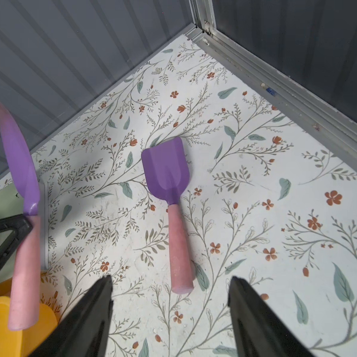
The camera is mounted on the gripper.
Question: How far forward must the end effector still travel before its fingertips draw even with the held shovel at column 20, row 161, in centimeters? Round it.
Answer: 12 cm.

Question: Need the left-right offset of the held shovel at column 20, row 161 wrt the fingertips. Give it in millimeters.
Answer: Left: 156 mm.

